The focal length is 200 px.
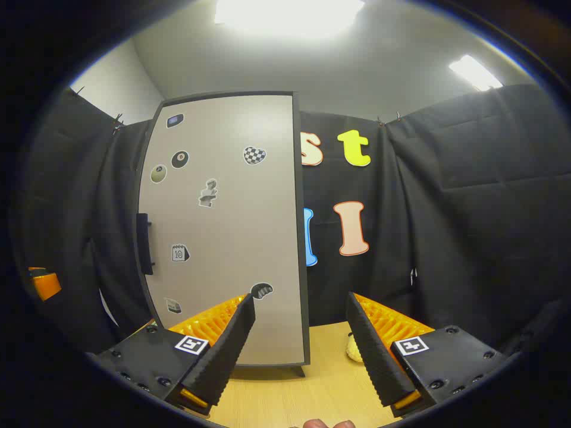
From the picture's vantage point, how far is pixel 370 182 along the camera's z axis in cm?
105.8

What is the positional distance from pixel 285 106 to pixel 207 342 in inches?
20.72

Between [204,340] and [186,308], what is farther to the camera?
[186,308]

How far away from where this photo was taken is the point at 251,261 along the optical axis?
0.394 meters

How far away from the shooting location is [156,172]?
37.7cm

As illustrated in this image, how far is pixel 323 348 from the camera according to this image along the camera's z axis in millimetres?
548

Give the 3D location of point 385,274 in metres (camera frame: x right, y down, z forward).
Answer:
(0.555, 0.384, 0.908)

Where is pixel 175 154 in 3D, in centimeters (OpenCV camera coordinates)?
(-27.0, -16.2, 38.5)

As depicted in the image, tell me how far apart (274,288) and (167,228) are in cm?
28.7

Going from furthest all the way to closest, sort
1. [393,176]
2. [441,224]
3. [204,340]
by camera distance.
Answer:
[393,176]
[441,224]
[204,340]

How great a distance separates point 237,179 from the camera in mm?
400

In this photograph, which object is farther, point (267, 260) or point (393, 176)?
point (393, 176)

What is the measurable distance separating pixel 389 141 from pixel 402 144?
0.398 ft

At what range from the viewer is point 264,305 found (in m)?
0.384

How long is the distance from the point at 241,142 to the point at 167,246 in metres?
0.320

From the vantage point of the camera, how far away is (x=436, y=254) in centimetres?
68.3

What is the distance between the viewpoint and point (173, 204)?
38.0cm

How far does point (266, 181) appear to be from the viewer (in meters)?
0.406

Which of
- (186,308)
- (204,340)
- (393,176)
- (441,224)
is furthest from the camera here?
(393,176)

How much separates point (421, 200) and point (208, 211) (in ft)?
3.100

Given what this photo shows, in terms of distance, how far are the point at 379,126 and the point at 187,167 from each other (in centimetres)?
122.0

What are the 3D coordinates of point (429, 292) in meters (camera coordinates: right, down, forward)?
(0.704, 0.445, 0.667)

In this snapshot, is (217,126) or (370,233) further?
(370,233)
